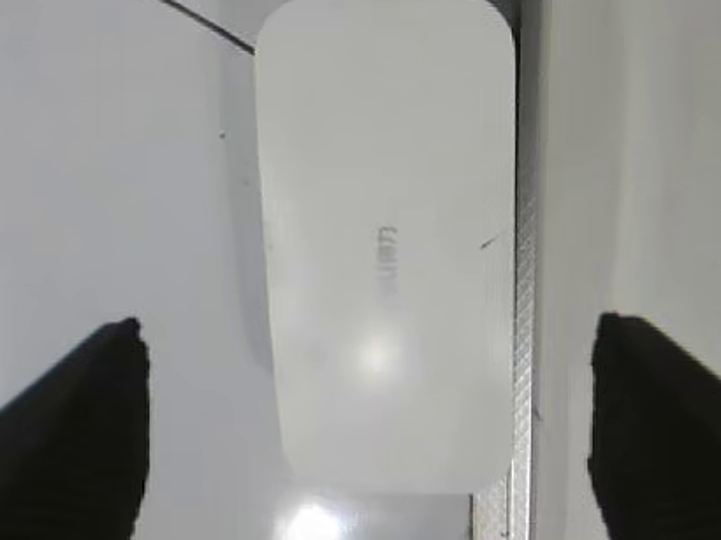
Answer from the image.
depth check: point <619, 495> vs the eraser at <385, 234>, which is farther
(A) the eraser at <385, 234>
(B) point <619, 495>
(A)
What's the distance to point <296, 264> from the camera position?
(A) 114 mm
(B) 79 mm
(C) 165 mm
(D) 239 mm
(D)
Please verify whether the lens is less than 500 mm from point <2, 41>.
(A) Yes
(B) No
(A)
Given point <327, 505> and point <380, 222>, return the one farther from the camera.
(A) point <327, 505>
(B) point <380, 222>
(A)
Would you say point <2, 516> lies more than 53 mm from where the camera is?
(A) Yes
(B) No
(A)
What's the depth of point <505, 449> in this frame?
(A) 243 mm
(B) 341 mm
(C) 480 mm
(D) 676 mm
(A)
